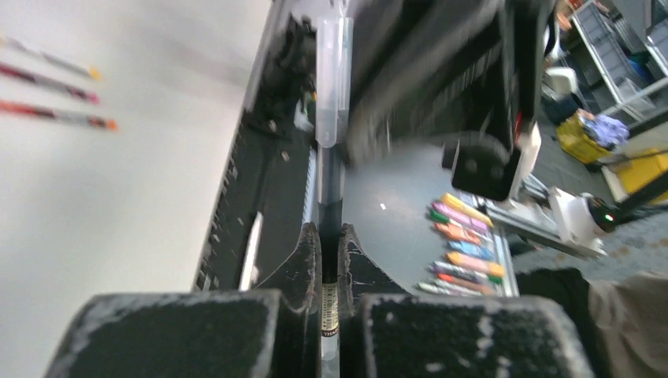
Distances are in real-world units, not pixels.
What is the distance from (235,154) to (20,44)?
0.274 meters

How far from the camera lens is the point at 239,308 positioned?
0.033 meters

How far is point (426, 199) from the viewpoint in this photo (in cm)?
64.5

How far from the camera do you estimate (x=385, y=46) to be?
0.433ft

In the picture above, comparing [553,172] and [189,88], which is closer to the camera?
[189,88]

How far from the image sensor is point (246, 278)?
0.413 meters

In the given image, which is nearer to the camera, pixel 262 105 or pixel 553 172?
pixel 262 105

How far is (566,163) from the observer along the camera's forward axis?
311.5cm

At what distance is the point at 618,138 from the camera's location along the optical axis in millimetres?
3103

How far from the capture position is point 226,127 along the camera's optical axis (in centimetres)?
49.7

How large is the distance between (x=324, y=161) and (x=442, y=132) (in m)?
0.057

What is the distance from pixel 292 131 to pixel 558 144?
346.2 centimetres

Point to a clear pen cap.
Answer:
(333, 79)

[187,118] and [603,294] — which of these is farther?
[603,294]

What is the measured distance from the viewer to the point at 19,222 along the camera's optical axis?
1.080 ft

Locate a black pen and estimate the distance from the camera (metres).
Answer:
[330,197], 0.123 metres

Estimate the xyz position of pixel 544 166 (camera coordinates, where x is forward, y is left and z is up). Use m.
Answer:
(2.832, -1.761, 0.200)

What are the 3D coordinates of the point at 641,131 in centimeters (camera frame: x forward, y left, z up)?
(313.0, -285.5, 54.6)

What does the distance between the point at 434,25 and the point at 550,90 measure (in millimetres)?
4036
